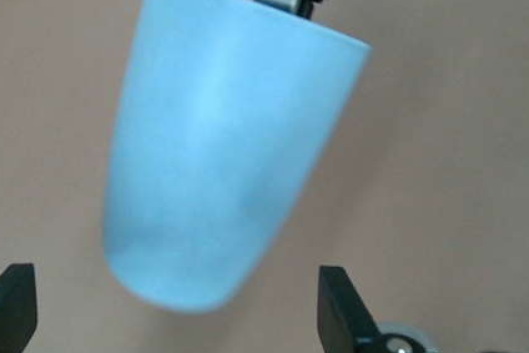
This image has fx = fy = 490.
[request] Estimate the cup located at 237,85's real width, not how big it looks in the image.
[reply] The width across the cup located at 237,85 works out to 9.0 cm.
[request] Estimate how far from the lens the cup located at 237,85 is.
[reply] The camera is separated from the cup located at 237,85 by 19.3 cm.
